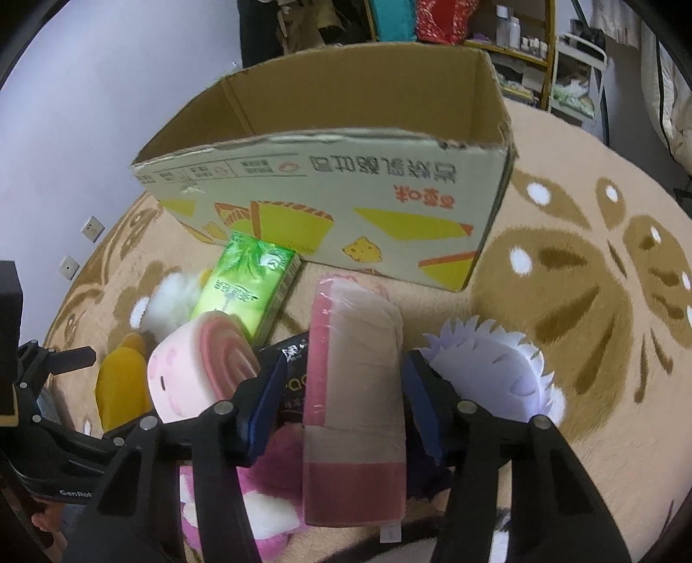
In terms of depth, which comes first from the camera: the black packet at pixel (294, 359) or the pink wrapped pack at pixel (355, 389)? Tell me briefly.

The pink wrapped pack, by the look of it.

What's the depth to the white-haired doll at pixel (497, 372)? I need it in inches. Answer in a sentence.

The white-haired doll at pixel (497, 372) sits about 3.9 inches away.

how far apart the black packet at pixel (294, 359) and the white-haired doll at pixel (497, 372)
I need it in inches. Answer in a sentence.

It's about 4.2 inches.

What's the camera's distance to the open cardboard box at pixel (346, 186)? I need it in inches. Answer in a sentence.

The camera is 4.3 inches from the open cardboard box at pixel (346, 186).

